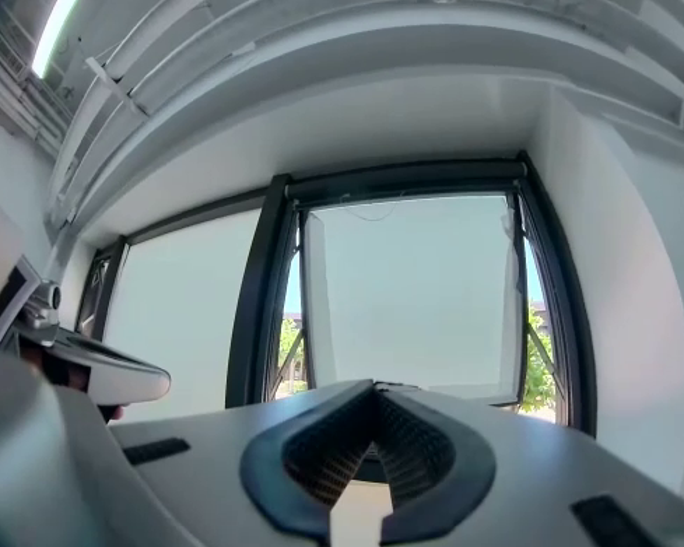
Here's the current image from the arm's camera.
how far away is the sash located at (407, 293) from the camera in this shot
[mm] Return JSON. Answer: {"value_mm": 714}
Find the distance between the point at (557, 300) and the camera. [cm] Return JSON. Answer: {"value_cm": 37.6}
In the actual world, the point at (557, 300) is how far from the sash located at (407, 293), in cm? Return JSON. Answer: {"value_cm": 46.3}
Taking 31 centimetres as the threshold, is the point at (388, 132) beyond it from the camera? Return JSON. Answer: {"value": true}
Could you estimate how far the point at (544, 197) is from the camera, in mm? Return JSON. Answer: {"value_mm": 446}
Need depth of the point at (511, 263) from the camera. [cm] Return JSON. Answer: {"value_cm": 58.7}
